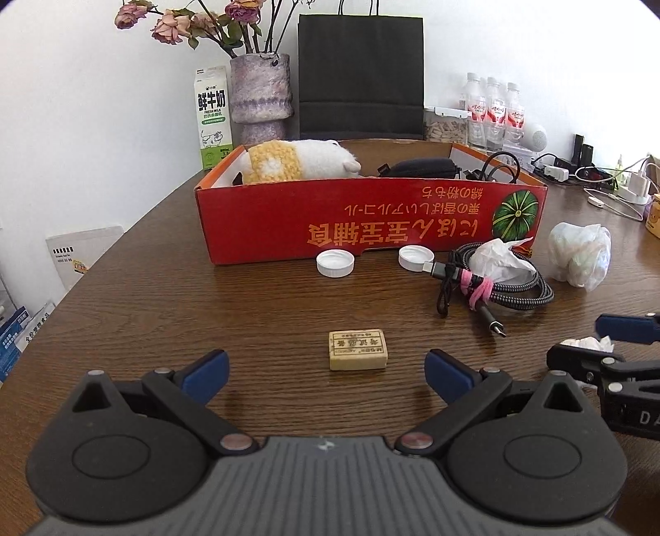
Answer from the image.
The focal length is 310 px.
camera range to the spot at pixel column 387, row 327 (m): 0.195
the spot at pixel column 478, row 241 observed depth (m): 0.269
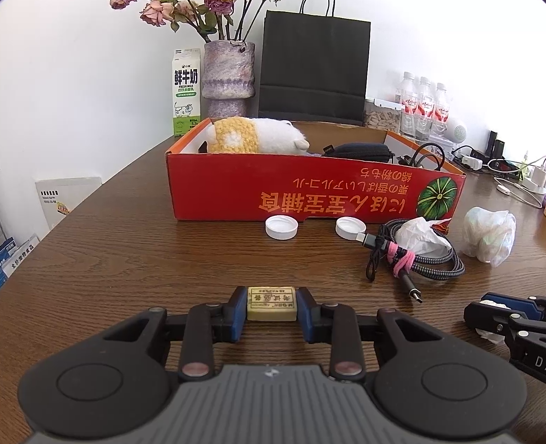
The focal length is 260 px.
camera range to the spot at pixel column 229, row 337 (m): 0.095
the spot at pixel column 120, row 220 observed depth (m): 0.255
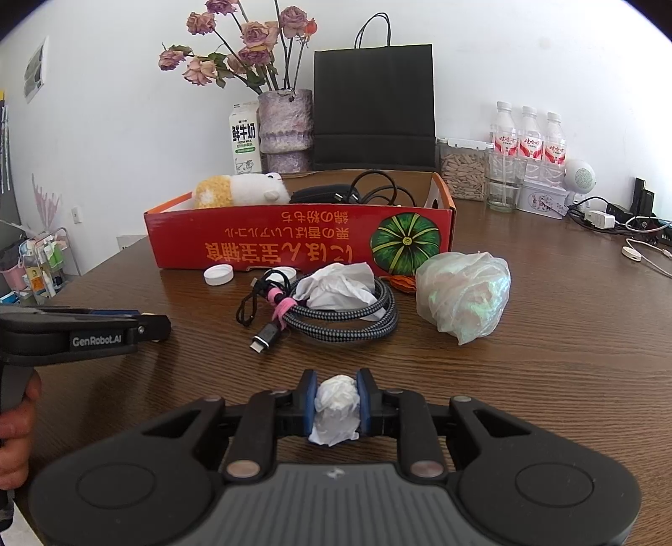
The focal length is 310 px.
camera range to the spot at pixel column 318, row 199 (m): 0.286
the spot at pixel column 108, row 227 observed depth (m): 1.088
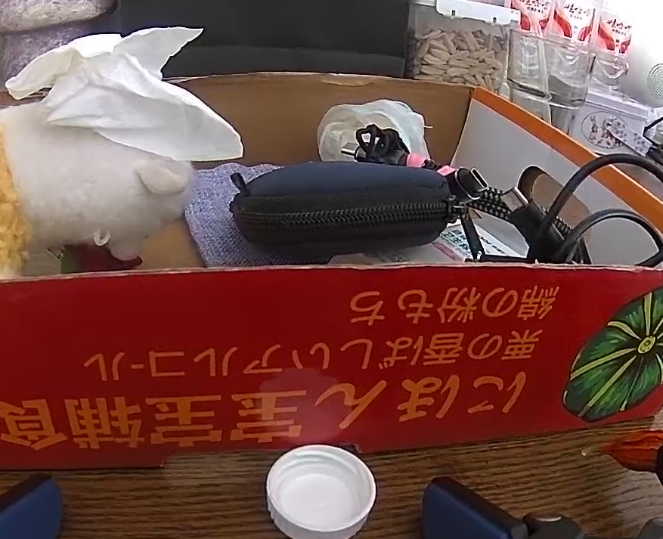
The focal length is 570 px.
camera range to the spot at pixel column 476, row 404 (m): 0.164
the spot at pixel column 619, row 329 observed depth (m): 0.160
